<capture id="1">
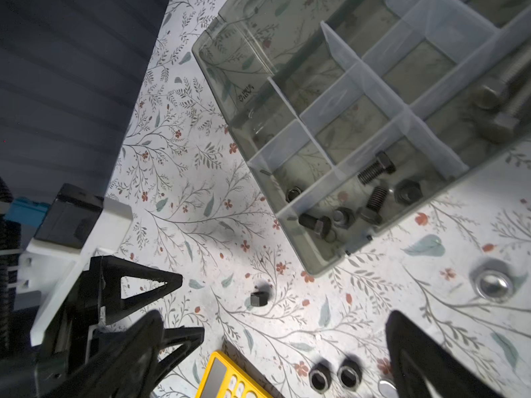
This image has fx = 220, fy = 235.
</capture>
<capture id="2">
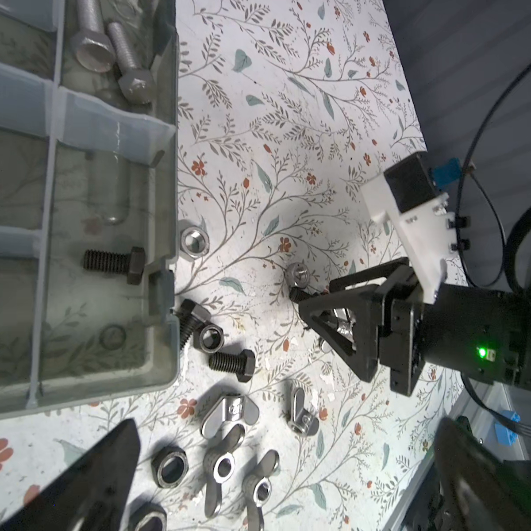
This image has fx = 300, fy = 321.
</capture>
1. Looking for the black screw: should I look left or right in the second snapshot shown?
left
